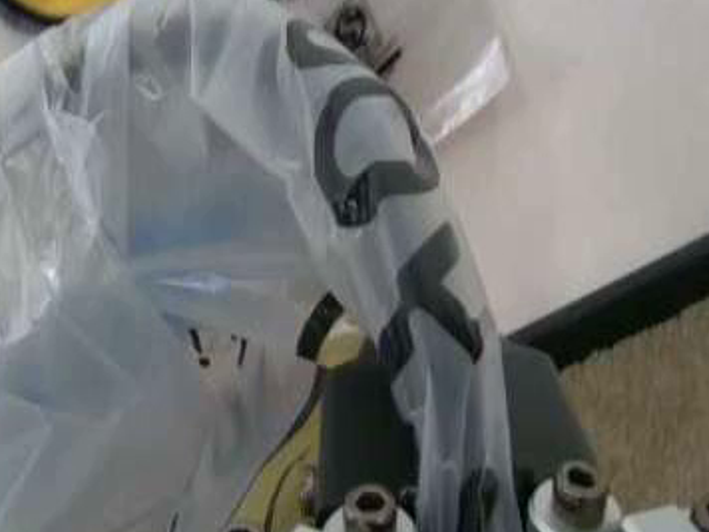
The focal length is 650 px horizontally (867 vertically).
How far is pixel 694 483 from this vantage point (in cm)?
45.1

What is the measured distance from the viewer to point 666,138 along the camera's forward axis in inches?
17.09

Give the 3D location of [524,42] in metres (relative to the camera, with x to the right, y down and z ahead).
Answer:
(0.100, -0.098, 0.393)

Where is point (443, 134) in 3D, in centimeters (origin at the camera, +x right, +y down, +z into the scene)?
(5.4, -6.0, 40.4)

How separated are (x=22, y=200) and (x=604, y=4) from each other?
330 mm

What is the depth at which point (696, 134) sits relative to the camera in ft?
1.43

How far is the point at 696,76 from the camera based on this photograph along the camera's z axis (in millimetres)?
412

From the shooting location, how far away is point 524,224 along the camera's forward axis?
46.5 centimetres

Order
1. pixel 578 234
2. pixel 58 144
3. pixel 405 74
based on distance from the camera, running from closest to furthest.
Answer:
pixel 58 144
pixel 405 74
pixel 578 234

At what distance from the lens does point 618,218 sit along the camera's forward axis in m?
0.47

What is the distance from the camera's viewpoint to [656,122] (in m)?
0.43

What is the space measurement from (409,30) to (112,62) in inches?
9.32

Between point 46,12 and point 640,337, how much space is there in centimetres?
45.0

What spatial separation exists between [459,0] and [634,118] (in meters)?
0.14

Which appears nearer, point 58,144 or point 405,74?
point 58,144

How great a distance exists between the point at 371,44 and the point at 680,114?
8.32 inches

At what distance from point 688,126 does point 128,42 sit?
0.39m

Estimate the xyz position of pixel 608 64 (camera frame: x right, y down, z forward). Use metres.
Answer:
(0.155, -0.091, 0.405)

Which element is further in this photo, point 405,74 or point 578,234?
point 578,234

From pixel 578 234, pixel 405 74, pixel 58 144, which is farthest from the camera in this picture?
pixel 578 234

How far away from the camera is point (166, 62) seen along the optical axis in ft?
0.50

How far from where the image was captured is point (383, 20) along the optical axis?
1.185ft

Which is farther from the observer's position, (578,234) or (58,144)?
(578,234)
